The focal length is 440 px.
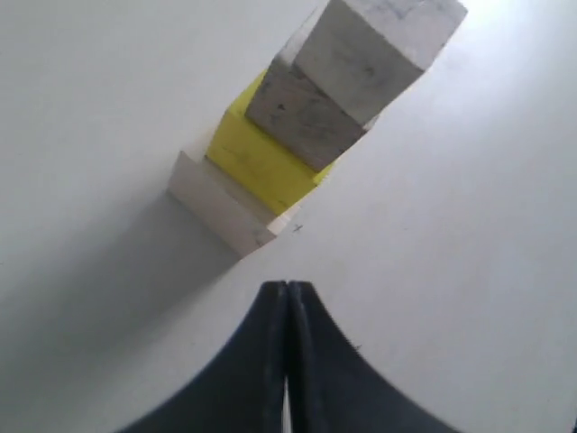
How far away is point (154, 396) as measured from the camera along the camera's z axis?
293 millimetres

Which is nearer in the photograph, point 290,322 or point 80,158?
point 290,322

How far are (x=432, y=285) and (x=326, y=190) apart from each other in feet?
0.415

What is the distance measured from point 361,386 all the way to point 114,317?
26.5 cm

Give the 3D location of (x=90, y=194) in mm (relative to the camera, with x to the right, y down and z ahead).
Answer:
(-139, -1, 316)

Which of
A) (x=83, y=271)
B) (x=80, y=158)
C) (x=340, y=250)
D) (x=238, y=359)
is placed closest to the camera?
(x=238, y=359)

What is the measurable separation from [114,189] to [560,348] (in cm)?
42.5

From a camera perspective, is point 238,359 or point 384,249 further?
point 384,249

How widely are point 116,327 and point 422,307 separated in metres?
0.247

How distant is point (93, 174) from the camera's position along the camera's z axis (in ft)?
1.053

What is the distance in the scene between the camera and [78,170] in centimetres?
31.8

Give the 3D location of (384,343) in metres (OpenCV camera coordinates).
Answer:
(0.079, 0.119, 0.363)

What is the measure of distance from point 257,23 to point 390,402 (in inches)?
15.57

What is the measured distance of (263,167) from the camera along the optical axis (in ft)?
0.782

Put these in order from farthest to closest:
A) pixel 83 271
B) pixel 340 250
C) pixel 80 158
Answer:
pixel 340 250 > pixel 80 158 > pixel 83 271

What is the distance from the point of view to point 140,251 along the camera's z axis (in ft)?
1.038

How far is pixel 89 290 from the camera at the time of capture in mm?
298

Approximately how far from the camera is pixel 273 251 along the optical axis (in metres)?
0.352

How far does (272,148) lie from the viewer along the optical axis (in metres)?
0.220

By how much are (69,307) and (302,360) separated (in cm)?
25.7

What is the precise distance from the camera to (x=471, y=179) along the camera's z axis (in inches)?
17.61

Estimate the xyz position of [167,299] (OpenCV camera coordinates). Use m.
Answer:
(-0.084, 0.072, 0.313)

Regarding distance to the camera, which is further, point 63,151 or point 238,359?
point 63,151
